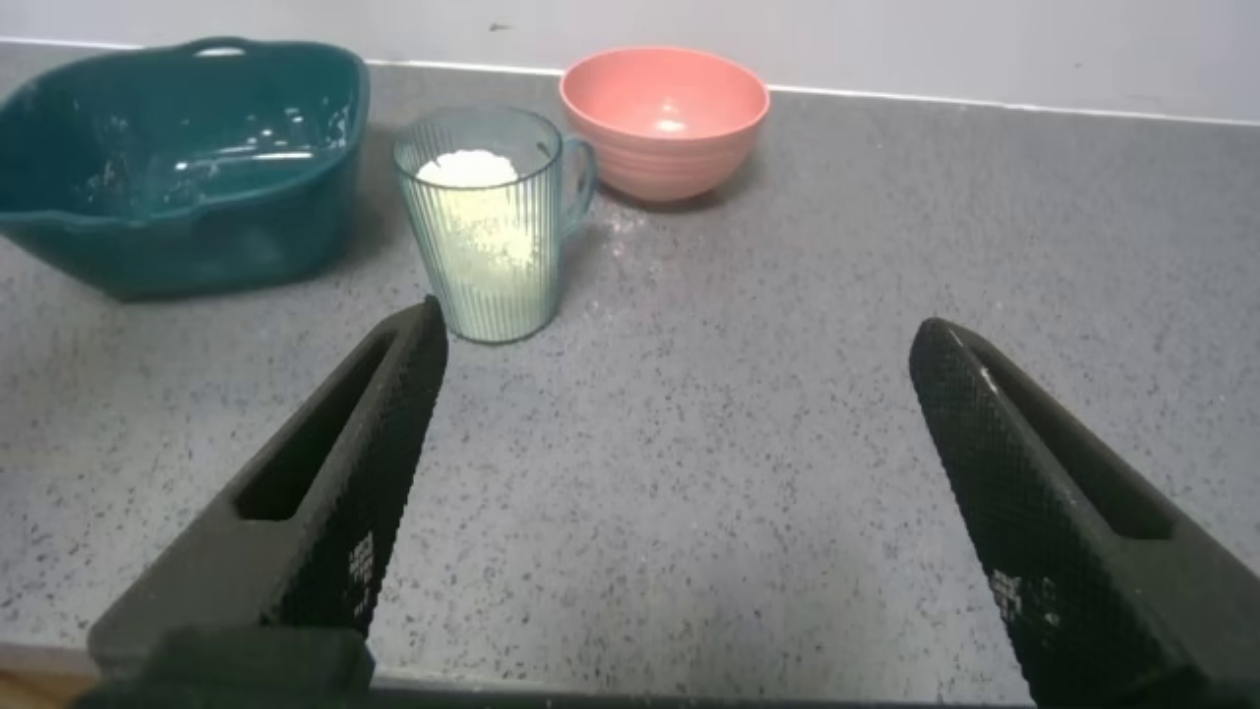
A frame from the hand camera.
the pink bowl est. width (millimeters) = 126
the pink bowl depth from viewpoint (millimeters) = 514
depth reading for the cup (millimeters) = 307
